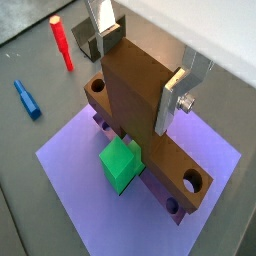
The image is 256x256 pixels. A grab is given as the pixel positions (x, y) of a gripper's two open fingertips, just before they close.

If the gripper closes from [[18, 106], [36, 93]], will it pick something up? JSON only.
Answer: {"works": true}

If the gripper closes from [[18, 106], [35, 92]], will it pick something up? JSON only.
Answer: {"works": true}

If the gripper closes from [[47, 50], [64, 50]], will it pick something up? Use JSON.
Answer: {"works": false, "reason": "misses"}

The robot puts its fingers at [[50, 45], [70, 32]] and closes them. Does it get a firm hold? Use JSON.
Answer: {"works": true}

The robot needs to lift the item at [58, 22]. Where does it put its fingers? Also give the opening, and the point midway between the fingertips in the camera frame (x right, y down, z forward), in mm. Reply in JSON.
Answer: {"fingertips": [[50, 41], [69, 34]], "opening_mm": 43, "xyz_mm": [-142, -151, 342]}

